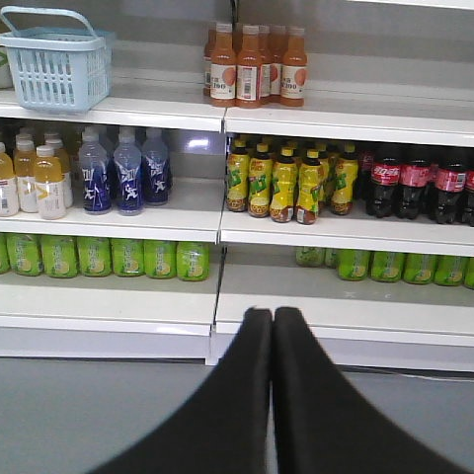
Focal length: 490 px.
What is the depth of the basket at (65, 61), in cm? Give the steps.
True span ≈ 21.5 cm
Edges: (7, 57), (110, 64)
Span in the image = √((110 − 7)² + (64 − 57)²) = 103 px
Depth = focal length × true span / span in the image = 490 × 21.5 / 103 = 102.3 cm
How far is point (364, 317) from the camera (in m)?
1.381
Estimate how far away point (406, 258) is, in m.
1.492
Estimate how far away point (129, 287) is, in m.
1.417
